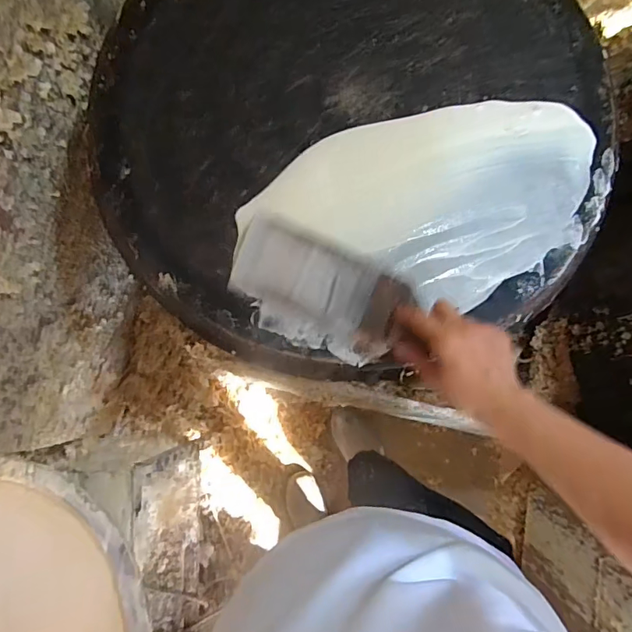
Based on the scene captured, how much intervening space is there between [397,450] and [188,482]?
532 mm

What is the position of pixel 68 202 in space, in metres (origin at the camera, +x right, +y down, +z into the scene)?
(-0.443, -0.205, 0.853)

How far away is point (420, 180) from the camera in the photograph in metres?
0.553

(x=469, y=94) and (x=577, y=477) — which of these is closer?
(x=577, y=477)

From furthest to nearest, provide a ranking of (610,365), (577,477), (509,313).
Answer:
(610,365) > (509,313) > (577,477)

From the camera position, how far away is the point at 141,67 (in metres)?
0.566

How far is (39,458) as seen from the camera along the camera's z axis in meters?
0.985

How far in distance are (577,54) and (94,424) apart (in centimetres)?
108.8

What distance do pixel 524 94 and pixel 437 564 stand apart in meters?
0.520

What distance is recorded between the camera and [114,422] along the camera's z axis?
1118 mm

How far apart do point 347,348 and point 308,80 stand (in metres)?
0.315

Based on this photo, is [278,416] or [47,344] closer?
[47,344]

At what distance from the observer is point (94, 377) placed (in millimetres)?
1011

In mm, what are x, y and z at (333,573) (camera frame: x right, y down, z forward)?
(13, 186, 349)

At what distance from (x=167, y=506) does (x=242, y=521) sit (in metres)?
0.288

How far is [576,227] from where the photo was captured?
0.539 metres

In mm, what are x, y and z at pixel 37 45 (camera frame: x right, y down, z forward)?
(-419, -407, 709)

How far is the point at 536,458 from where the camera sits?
1.244 feet

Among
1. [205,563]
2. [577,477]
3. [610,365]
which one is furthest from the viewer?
[205,563]

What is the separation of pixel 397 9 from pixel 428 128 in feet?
0.524

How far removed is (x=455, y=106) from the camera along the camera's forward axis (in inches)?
21.81

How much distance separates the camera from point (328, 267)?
50.8 cm

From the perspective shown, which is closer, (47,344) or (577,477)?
(577,477)
